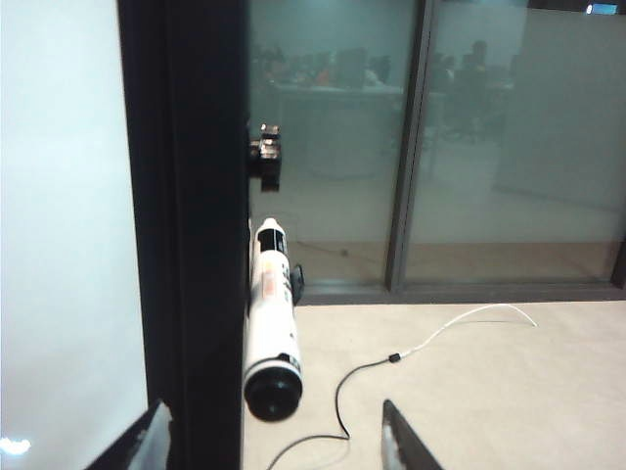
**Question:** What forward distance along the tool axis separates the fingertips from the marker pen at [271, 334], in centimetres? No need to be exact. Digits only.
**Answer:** 3

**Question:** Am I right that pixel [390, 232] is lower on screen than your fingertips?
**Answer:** no

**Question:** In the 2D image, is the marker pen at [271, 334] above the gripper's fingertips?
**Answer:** yes

